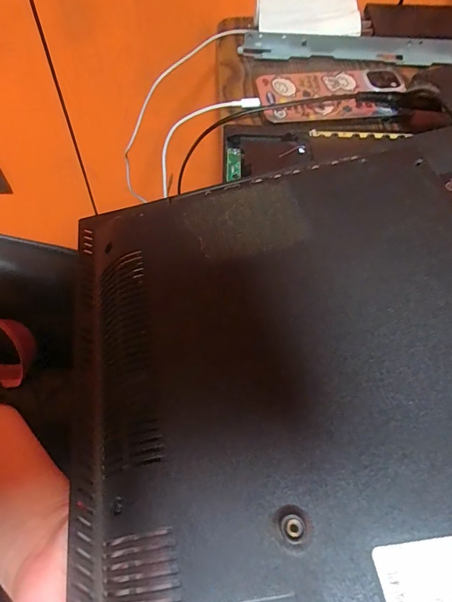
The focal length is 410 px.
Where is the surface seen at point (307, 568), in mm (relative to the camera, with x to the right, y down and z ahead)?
(30, 102, 171)

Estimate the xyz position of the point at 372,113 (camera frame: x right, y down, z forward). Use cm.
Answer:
(13.4, -17.4, 37.9)

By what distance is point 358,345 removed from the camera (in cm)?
21.0

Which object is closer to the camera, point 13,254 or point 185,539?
point 185,539

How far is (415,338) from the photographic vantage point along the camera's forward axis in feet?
0.681

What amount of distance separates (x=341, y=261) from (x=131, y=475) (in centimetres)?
15.1

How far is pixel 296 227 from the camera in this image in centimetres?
24.2

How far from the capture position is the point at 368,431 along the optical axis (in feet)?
0.630

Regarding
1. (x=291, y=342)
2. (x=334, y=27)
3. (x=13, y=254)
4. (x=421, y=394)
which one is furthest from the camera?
(x=13, y=254)

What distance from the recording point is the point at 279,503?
182mm

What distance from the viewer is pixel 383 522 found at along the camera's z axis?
17.6 centimetres

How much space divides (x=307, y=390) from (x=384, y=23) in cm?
46.9

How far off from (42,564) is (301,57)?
46.9 cm

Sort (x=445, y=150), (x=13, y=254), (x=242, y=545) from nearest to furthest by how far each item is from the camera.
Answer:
(x=242, y=545) → (x=445, y=150) → (x=13, y=254)

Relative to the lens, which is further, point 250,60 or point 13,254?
point 13,254

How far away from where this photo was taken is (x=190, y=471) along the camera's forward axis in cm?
19.1

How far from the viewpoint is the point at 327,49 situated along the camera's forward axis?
16.29 inches

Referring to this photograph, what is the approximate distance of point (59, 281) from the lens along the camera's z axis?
0.489m

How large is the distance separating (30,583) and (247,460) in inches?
4.69

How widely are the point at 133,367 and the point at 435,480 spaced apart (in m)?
0.144

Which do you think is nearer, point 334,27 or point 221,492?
point 221,492

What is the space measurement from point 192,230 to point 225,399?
4.20 inches

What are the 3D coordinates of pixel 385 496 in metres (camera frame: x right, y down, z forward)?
(0.063, 0.078, 0.180)
